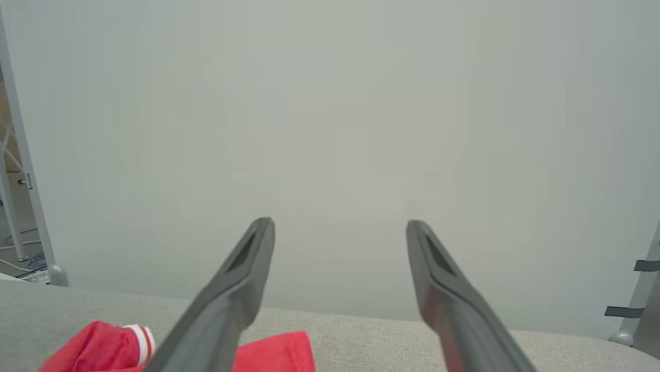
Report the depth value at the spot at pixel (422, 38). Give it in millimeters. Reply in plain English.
In this image, the depth of the spot at pixel (422, 38) is roughly 508 millimetres.
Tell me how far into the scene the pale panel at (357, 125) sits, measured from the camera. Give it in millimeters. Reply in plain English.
From where the picture was taken, the pale panel at (357, 125) is about 557 millimetres away.
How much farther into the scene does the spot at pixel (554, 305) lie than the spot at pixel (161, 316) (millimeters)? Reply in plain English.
The camera's distance to the spot at pixel (554, 305) is greater than its distance to the spot at pixel (161, 316) by 187 millimetres.
